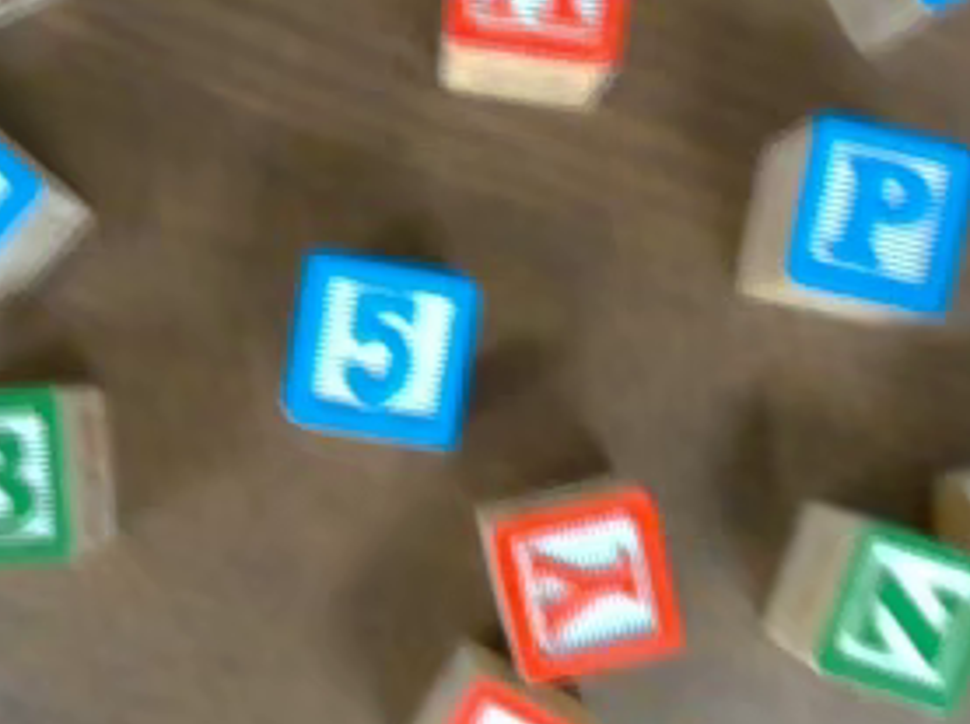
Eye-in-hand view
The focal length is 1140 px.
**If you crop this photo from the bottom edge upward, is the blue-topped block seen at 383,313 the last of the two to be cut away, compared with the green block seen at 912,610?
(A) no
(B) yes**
(B) yes

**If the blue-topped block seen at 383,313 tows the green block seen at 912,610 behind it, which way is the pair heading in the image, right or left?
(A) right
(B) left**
(B) left

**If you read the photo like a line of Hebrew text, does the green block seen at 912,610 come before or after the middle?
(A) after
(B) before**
(B) before

